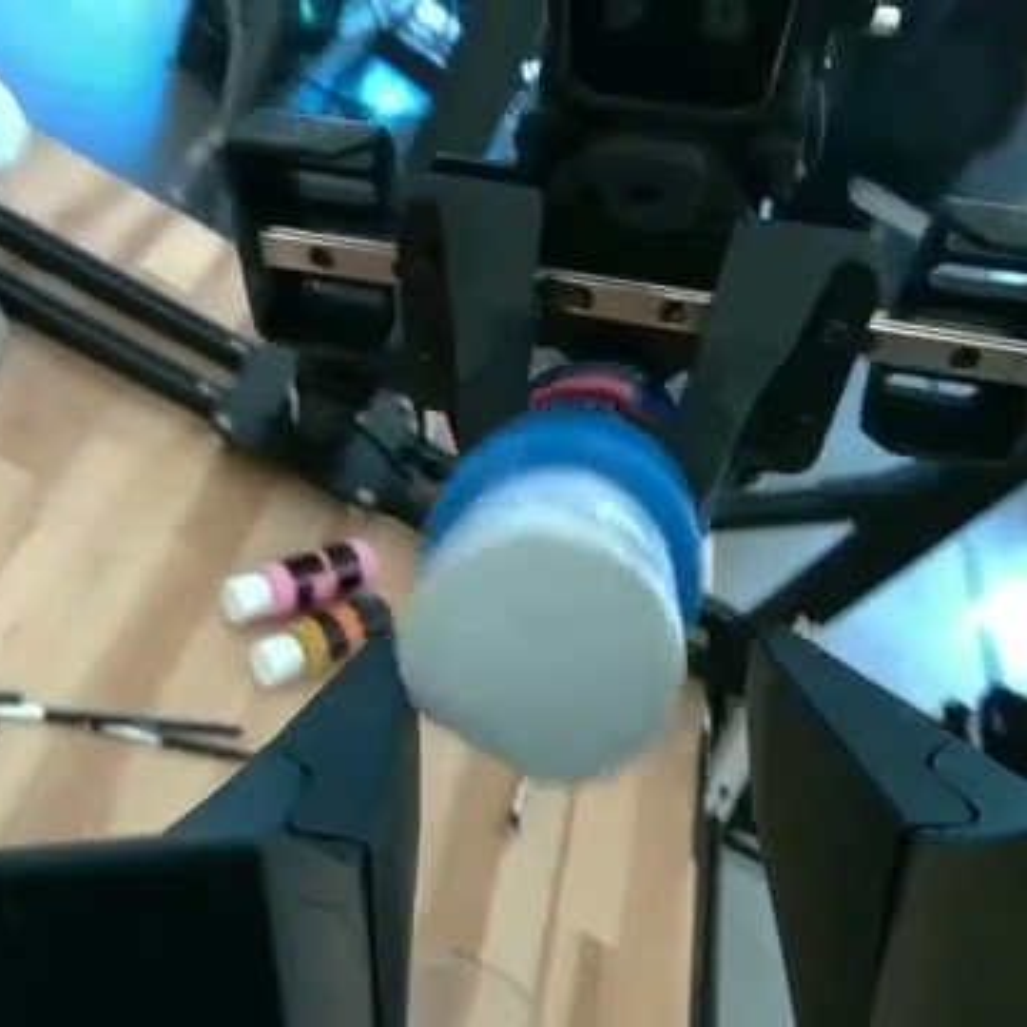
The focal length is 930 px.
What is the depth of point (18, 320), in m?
0.621
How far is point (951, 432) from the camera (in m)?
0.210
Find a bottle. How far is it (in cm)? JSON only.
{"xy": [300, 583], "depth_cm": 56.7}
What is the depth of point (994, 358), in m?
0.190
